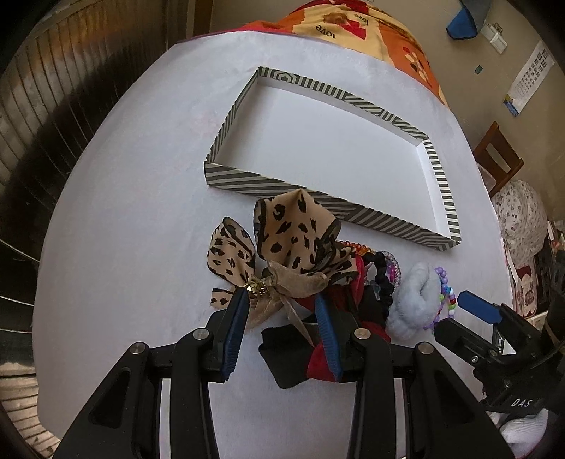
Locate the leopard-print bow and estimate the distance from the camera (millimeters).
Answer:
(283, 244), 117 millimeters

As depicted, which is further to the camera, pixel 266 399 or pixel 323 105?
pixel 323 105

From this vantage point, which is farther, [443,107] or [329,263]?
[443,107]

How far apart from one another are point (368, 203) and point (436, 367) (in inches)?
8.68

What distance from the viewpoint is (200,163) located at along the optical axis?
21.2cm

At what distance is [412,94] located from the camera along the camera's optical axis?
36.6 cm

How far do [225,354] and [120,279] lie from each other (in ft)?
0.487

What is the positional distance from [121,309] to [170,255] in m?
0.070

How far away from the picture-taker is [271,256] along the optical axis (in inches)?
4.69

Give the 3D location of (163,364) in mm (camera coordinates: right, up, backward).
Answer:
(-46, -49, -64)

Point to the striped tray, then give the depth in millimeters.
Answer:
[438, 184], 284 millimeters

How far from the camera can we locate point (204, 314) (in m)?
0.163

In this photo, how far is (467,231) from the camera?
30.3cm

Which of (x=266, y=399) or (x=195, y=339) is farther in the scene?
(x=266, y=399)

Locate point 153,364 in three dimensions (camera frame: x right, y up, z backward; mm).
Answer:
(-50, -50, -63)

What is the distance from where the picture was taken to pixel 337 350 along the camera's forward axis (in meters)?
0.072

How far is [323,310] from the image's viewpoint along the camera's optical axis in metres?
0.097

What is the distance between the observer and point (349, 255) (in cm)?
12.2

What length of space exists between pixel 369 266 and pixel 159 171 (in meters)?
0.234

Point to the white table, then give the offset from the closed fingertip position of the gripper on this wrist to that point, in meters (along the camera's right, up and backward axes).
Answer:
(124,230), offset (-0.151, 0.041, -0.037)
